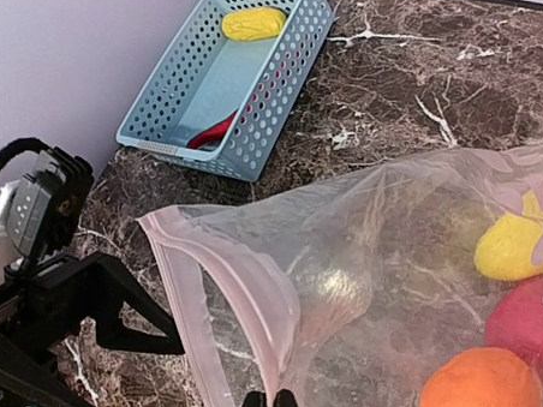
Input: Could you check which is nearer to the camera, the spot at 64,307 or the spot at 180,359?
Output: In this photo, of the spot at 64,307 and the spot at 180,359, the one closer to the camera is the spot at 64,307.
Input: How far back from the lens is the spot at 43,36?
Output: From where the picture was taken, the spot at 43,36 is about 55.7 centimetres away.
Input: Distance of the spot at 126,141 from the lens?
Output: The camera is separated from the spot at 126,141 by 50.7 centimetres.
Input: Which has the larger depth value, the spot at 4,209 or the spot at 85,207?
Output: Measured from the camera, the farther of the spot at 4,209 and the spot at 85,207 is the spot at 85,207.
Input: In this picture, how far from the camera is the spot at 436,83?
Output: The spot at 436,83 has a depth from the camera of 41.0 centimetres.
